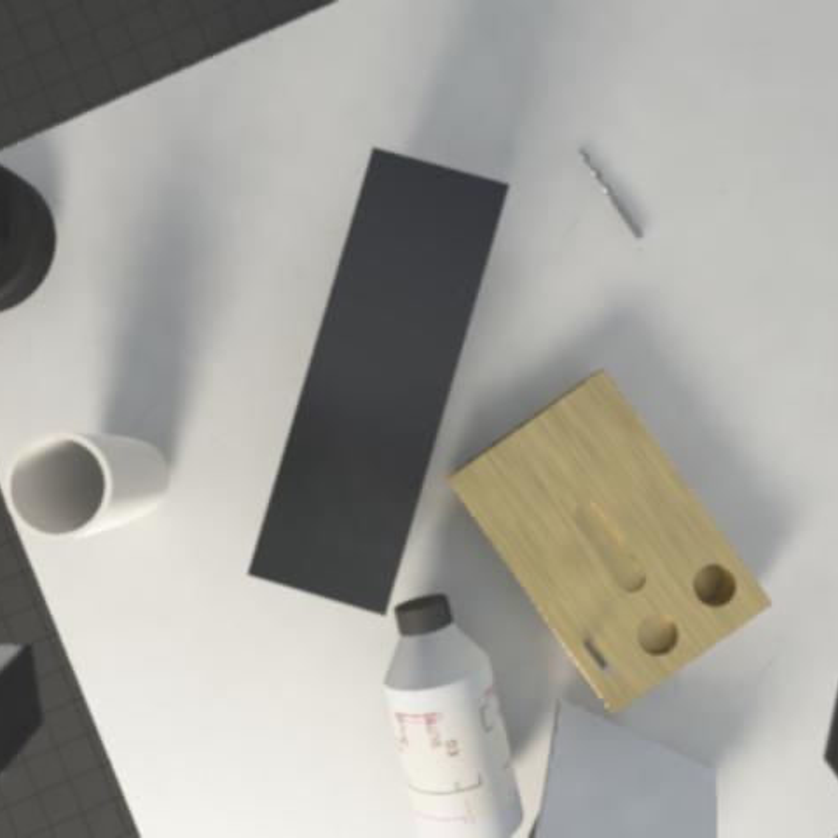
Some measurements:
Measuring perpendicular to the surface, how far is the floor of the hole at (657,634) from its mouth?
9 mm.
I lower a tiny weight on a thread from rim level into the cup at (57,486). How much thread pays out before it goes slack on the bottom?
78 mm.
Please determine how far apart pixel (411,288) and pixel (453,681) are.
193 mm.
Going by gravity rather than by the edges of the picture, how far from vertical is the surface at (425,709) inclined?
73°.
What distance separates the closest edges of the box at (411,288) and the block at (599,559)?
12 mm.
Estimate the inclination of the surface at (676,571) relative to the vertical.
90°.
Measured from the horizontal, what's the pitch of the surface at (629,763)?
46°.
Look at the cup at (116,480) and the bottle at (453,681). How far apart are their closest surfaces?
146 mm.
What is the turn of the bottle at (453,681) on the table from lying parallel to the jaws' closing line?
75°.
